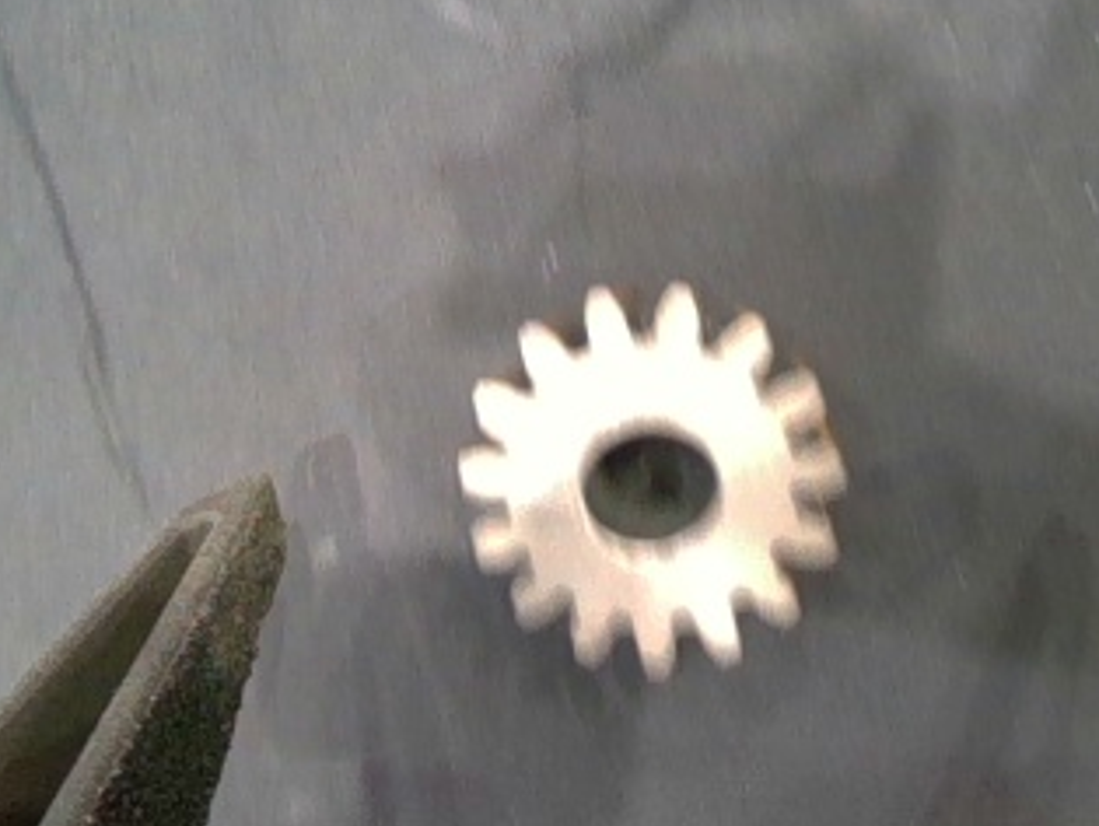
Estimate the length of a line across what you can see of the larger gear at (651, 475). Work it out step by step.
Actual size ~ 3.8 cm
Endpoints: (617, 302), (682, 628)
Apparent size = sqrt((682 - 617)**2 + (628 - 302)**2) = 332 px
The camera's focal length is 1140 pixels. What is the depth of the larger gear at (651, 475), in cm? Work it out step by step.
Distance from the camera = focal length * actual size / apparent size = 1140 * 3.8 / 332 = 13.0 cm
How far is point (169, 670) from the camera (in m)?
0.094
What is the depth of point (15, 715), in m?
0.086
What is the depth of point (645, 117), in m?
0.136
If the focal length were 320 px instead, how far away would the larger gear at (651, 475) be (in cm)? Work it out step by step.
Distance from the camera = focal length * actual size / apparent size = 320 * 3.8 / 332 = 3.7 cm
